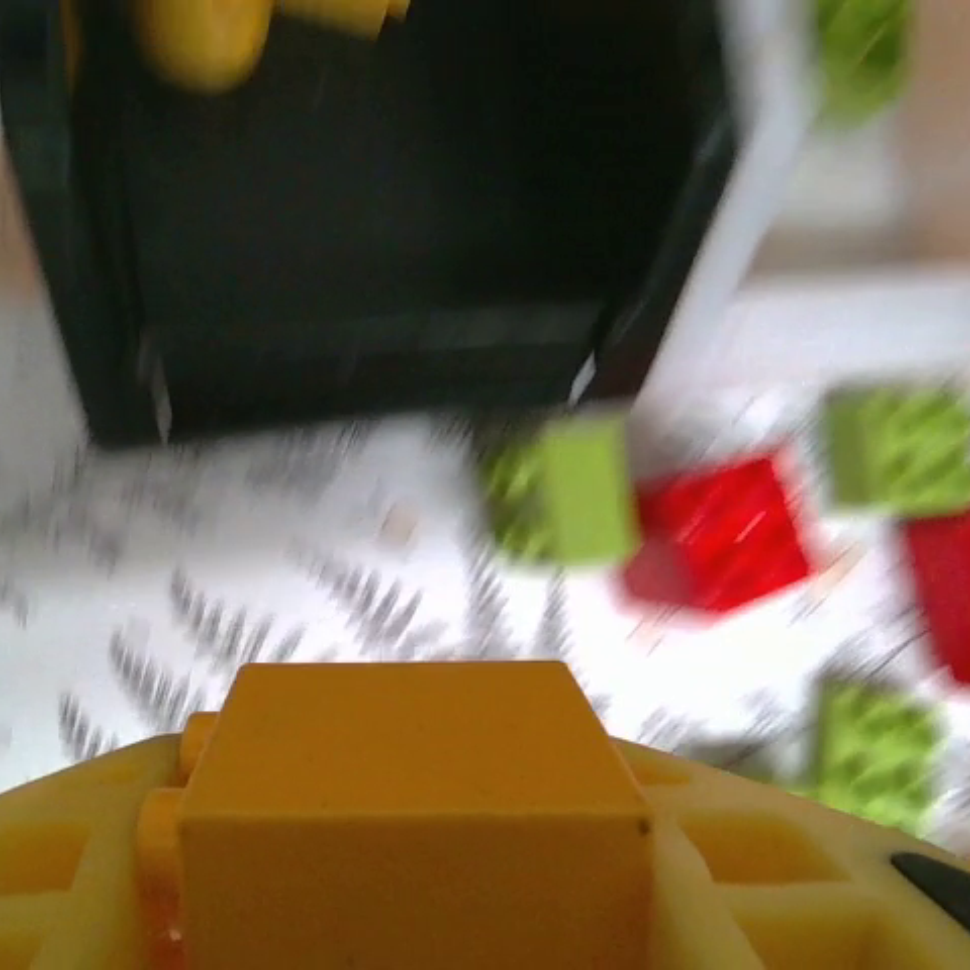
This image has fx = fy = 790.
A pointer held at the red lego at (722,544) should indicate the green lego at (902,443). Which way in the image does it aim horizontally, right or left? Right.
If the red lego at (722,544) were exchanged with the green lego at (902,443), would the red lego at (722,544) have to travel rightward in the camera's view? Yes.
